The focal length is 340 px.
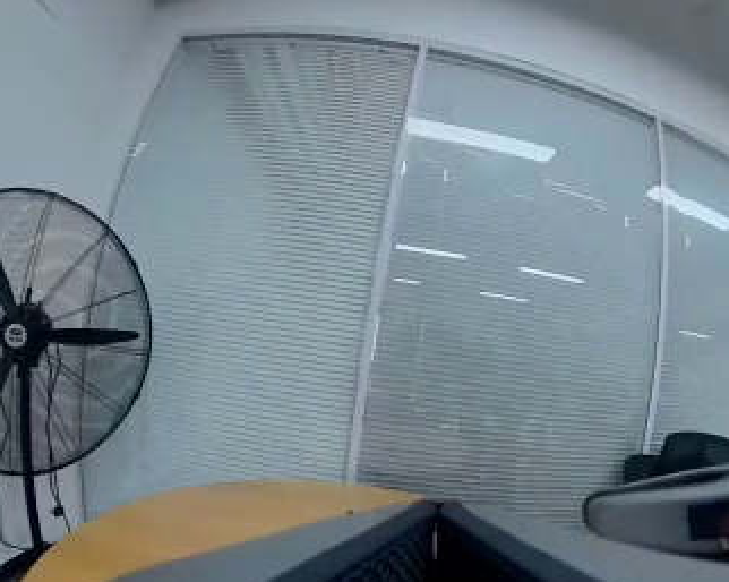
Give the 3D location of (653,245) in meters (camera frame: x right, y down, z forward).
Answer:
(1.124, -0.220, 1.071)

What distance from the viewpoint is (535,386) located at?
1.016 metres

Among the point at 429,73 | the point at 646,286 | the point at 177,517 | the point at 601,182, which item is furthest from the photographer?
the point at 429,73

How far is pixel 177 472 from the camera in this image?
1.057 meters

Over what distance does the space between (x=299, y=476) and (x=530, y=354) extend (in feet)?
2.867

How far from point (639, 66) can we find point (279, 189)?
1.792 meters

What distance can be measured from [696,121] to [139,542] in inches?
100.38

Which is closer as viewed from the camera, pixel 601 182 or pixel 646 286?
pixel 646 286

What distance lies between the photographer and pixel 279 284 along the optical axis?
45.01 inches

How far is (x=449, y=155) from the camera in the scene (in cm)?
118.5

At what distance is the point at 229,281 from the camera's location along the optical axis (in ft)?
3.800

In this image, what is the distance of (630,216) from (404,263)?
3.041 ft

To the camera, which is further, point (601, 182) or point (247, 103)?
point (247, 103)

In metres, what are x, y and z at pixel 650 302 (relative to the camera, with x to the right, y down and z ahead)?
(1.083, 0.011, 1.032)

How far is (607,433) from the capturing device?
95.9 centimetres

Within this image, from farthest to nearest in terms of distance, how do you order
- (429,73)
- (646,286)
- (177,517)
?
1. (429,73)
2. (646,286)
3. (177,517)

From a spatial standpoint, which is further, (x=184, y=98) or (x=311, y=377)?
(x=184, y=98)

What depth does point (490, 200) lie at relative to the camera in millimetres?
1144

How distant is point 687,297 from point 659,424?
540mm

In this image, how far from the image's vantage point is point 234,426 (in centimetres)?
107.0

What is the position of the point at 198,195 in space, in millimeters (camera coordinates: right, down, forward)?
(-608, -352, 1228)

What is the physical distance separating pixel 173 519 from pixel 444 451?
788 mm

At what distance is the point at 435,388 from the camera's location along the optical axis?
1.042 m
